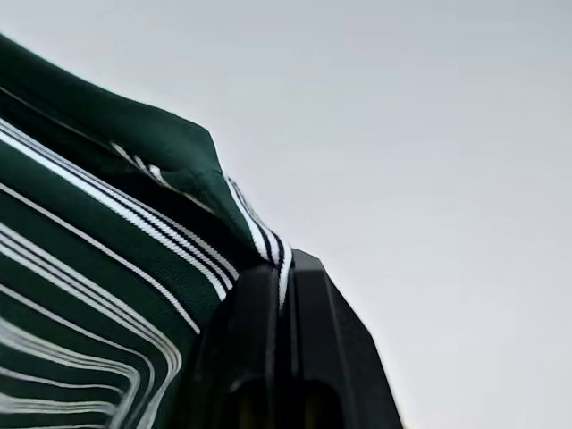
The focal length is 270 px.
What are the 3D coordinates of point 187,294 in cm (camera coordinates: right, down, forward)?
(-3.6, 2.3, 10.0)

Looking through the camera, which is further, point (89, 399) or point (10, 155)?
point (89, 399)

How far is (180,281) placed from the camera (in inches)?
3.90

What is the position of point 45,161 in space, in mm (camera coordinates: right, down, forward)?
(-97, -28, 109)

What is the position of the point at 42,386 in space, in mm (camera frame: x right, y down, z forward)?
(-124, 79, 136)

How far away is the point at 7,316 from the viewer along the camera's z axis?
0.384 ft

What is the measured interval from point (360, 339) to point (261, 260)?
0.04 m

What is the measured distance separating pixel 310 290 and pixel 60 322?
0.12m

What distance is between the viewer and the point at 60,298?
115mm

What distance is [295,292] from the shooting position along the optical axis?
0.226 feet

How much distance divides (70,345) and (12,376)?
4.0 centimetres

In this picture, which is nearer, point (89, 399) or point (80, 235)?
point (80, 235)

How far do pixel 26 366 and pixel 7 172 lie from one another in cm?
9.2

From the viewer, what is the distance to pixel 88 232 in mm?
108

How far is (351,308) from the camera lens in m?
0.07

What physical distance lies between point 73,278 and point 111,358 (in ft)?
0.13

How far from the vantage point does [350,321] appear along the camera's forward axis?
2.52 inches

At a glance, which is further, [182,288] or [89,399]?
[89,399]

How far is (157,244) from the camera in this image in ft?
0.33

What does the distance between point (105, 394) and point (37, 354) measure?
1.46 inches

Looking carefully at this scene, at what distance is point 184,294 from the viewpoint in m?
0.10
